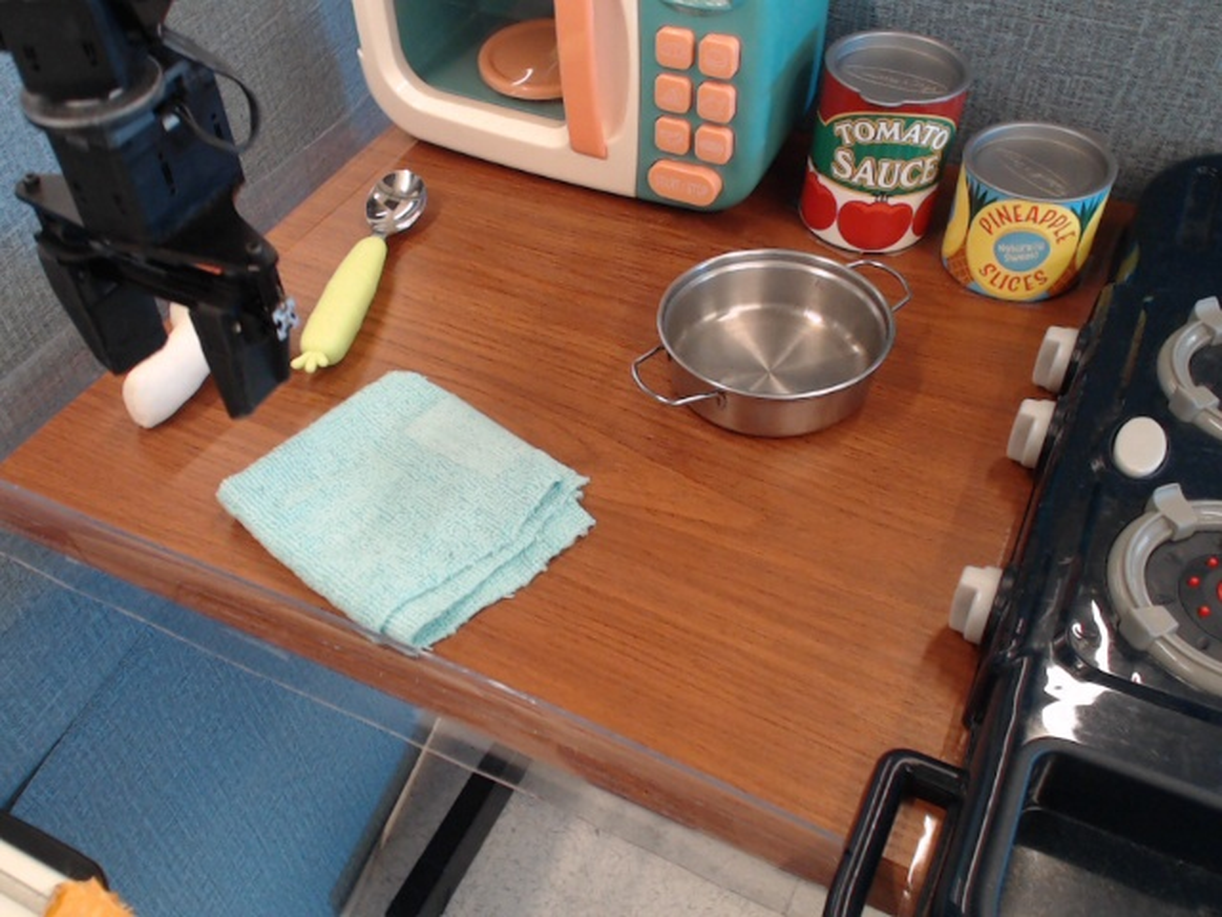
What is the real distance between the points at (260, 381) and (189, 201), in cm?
6.5
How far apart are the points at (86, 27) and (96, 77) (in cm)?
1.4
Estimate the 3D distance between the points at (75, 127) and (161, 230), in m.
0.043
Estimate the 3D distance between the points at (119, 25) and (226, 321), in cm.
8.9
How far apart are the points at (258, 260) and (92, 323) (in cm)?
8.6
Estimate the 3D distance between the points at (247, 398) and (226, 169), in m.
0.075
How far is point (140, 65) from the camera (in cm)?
33.8
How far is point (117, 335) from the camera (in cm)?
41.1
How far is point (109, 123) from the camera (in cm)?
32.6
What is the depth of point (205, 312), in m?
0.363
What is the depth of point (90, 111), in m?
0.327
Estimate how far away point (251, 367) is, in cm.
39.3
